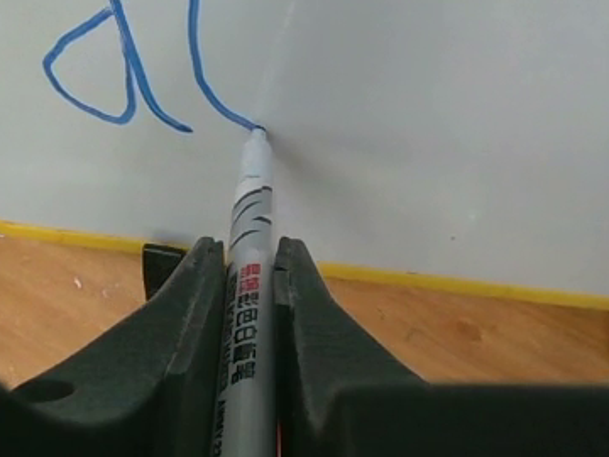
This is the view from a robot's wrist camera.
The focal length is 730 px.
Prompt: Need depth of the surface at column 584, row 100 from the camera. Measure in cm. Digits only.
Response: 17.8

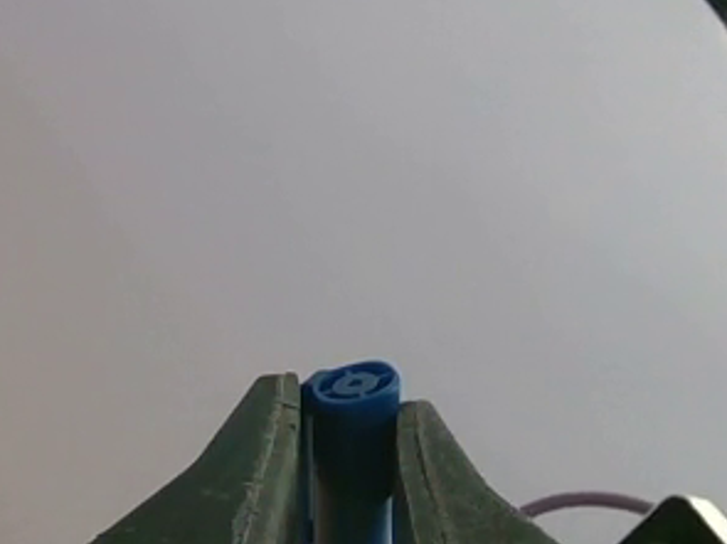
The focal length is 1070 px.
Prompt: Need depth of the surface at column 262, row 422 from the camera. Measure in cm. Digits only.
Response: 12.7

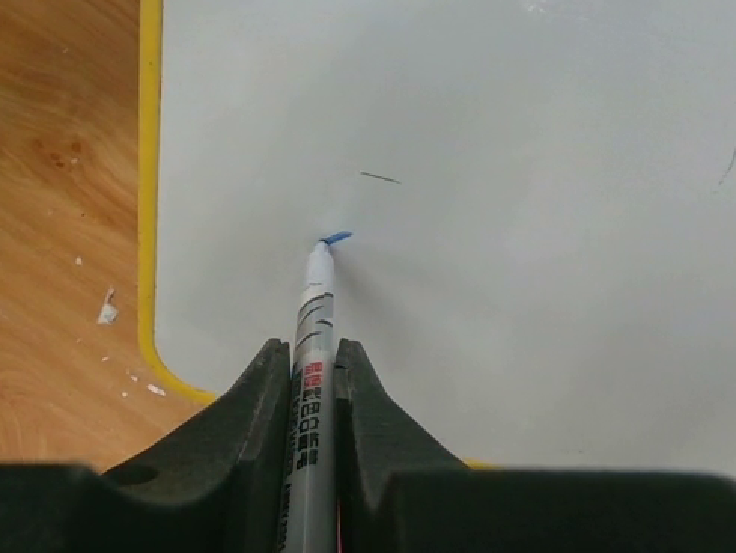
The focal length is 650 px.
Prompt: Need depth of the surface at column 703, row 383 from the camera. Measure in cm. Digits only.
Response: 20.5

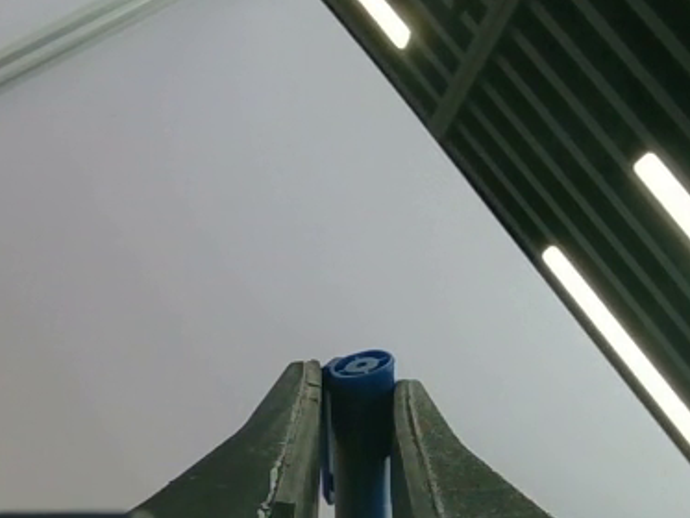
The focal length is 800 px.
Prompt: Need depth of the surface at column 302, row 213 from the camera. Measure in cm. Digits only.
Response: 93.2

